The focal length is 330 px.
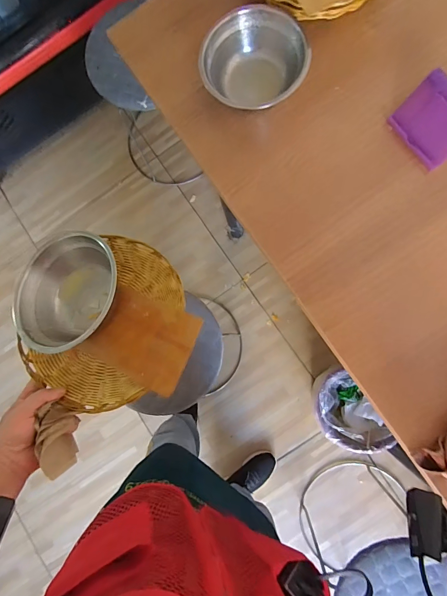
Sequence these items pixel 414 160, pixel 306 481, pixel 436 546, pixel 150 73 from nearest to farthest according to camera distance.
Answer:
pixel 436 546 → pixel 414 160 → pixel 150 73 → pixel 306 481

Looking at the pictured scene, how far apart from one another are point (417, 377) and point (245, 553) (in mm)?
321

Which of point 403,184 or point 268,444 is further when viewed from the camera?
point 268,444

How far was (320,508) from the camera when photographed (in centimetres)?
109.1

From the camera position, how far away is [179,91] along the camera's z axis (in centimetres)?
53.9

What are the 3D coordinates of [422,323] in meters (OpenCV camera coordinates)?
(0.278, 0.036, 0.468)

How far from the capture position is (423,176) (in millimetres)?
484

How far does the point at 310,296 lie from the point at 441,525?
11.92 inches

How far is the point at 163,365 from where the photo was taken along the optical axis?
1.257 ft

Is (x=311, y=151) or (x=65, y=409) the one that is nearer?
(x=65, y=409)

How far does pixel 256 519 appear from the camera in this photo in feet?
2.246

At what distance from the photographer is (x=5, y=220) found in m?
1.332

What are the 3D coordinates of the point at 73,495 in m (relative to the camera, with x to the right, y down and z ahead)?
(-0.530, 0.700, 1.152)

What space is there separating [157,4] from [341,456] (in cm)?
126.4

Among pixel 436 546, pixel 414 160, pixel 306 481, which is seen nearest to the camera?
pixel 436 546

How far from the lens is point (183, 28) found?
535 mm

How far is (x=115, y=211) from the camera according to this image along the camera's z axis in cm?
130.7

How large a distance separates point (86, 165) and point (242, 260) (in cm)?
71.5

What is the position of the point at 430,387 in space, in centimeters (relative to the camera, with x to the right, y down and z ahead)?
(27.8, 12.1, 44.9)

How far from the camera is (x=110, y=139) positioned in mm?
1309

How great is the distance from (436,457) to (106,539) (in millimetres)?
444

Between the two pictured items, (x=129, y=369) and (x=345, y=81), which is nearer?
(x=129, y=369)

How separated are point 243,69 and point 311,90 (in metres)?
0.108
